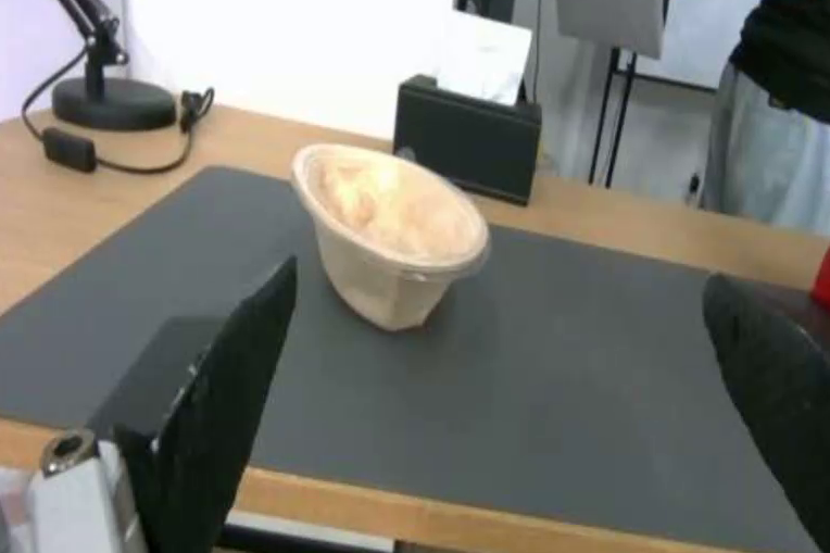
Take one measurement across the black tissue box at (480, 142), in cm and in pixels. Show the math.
True size ≈ 19.7 cm
Opposite edges: (395, 120), (536, 157)
Size in the image = √((536 - 395)² + (157 - 120)²) = 146 px
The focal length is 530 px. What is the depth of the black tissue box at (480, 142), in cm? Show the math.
Distance from the camera = focal length × true size / size in the image = 530 × 19.7 / 146 = 71.5 cm
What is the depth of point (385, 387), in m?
0.369
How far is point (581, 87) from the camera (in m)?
3.324
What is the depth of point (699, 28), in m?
2.815
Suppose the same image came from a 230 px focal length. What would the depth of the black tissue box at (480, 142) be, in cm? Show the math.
Distance from the camera = focal length × true size / size in the image = 230 × 19.7 / 146 = 31.0 cm
